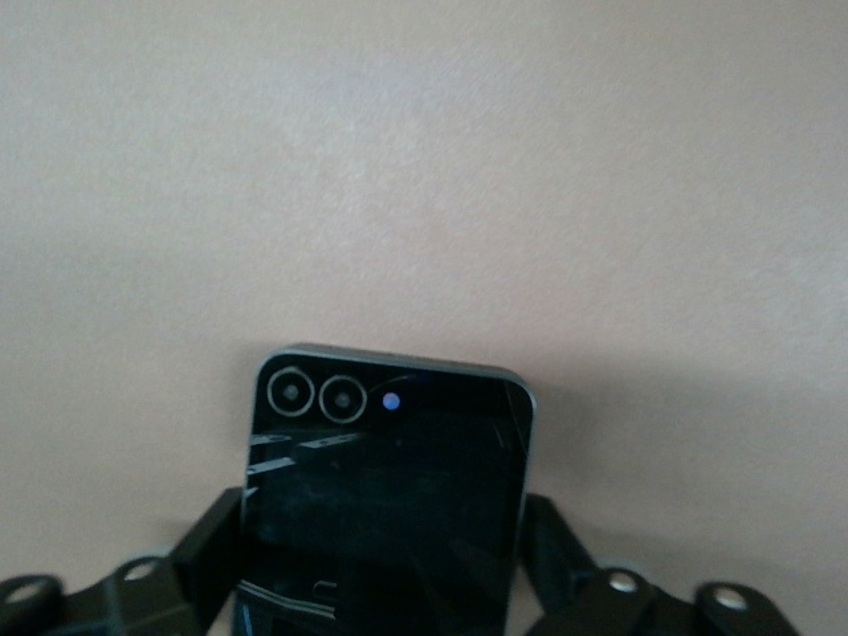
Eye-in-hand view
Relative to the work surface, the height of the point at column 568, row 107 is 0.0 inches.
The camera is 5.6 inches above the work surface.
